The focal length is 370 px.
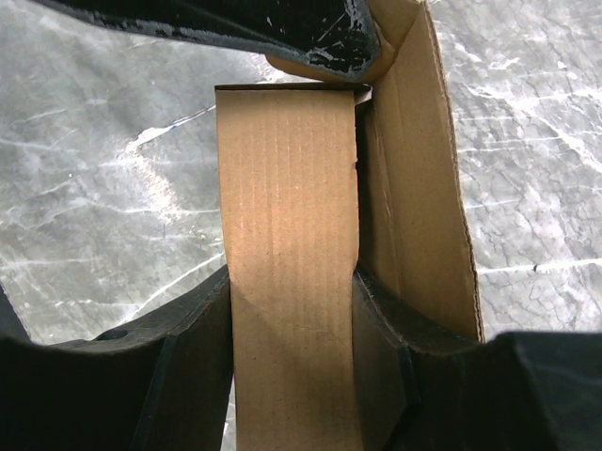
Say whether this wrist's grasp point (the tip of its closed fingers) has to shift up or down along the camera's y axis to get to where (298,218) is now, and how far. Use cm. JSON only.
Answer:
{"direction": "up", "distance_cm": 2.0}

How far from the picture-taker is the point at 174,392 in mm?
72

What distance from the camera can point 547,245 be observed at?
9.07 inches

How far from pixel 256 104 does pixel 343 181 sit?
0.038 m

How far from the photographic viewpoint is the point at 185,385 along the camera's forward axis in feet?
0.257

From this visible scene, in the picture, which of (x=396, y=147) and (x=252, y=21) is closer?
(x=252, y=21)

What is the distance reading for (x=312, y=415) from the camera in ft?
0.402

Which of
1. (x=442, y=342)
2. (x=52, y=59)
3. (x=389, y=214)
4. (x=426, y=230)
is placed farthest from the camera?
(x=52, y=59)

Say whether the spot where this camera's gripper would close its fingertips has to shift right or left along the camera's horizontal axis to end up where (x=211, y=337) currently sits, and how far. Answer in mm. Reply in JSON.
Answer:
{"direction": "left", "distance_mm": 20}

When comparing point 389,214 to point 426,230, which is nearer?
point 426,230

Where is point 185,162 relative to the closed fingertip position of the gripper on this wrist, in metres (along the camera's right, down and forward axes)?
(-0.066, -0.054, 0.067)

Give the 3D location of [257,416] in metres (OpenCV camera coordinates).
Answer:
(-0.017, 0.064, 0.121)

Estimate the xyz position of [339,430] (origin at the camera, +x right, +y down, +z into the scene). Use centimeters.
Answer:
(1.0, 7.0, 12.3)

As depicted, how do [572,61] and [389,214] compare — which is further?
[572,61]

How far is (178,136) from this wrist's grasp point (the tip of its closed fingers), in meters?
0.119

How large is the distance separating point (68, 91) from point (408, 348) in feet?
0.774

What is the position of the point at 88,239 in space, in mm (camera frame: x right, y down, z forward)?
(-127, 9, 214)

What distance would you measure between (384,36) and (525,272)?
19.4 centimetres

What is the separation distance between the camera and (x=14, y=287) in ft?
0.694

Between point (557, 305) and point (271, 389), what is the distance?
7.97 inches

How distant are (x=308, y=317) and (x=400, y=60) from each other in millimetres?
82

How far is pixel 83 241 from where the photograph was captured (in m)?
0.213

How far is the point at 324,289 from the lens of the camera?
0.123m

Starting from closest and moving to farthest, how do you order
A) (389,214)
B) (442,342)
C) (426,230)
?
(442,342)
(426,230)
(389,214)

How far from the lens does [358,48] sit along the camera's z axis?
0.321ft

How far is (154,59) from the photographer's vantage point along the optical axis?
0.702 ft

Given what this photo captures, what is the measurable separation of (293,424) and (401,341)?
0.071 meters
